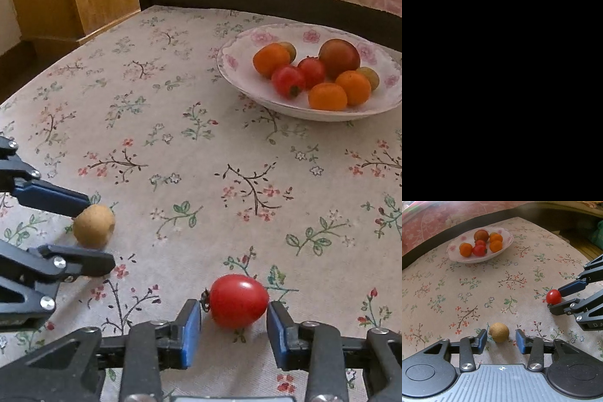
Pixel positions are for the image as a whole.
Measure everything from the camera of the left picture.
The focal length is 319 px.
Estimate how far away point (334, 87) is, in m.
0.230
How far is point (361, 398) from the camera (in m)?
0.141
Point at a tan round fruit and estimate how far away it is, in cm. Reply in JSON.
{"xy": [94, 225], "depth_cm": 18.6}
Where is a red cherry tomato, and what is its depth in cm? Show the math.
Pixel: (238, 301)
Endpoints: (218, 326), (252, 277)
Span in pixels = √((252 - 218)² + (326 - 277)²) = 60 px
Real span ≈ 2.7 cm
Depth = focal length × real span / span in pixels = 319 × 2.7 / 60 = 14.4 cm
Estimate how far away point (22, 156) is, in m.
0.253
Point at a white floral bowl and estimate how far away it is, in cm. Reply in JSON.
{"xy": [396, 79], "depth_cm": 24.9}
